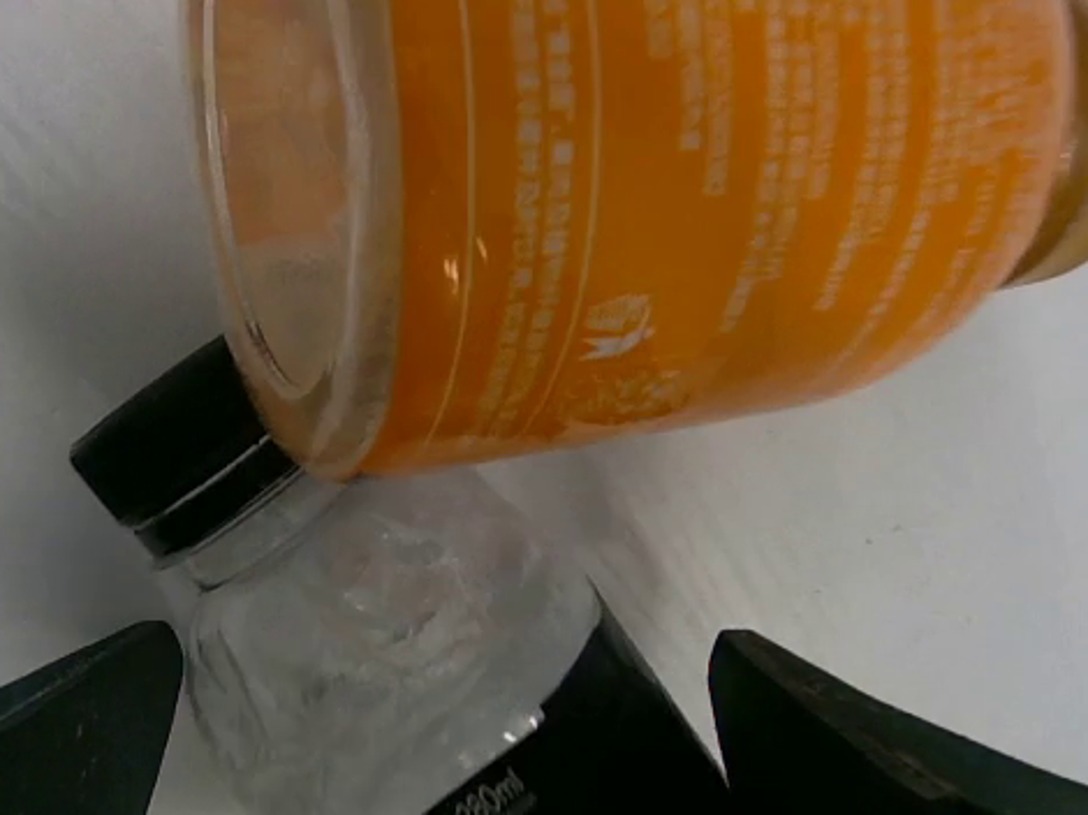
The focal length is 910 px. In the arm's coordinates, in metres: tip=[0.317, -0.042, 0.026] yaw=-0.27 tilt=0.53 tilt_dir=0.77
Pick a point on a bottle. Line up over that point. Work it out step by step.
Bottle: pixel (452, 749)
Going straight down, the gripper lands at: (442, 645)
Offset right in the picture ≈ -0.008 m
Offset up in the picture ≈ 0.008 m (measured in the arm's xy plane; from this camera angle, the point appears below the landing spot)
Picture right, in the arm's axes = (cos(yaw), sin(yaw)) = (cos(-0.27), sin(-0.27)) = (0.964, -0.267)
Picture up, in the arm's axes = (-sin(yaw), cos(yaw)) = (0.267, 0.964)
Move = offset right * picture right + offset up * picture up = -0.008 * (0.964, -0.267) + 0.008 * (0.267, 0.964) = (-0.006, 0.010) m
New position = tip + move = (0.317, -0.042) + (-0.006, 0.010) = (0.311, -0.032) m
Length of the move = sqrt((-0.006)^2 + 0.010^2) = 0.012 m
Lined up before the move (within 0.02 m)? 0.012 < 0.02, so yes
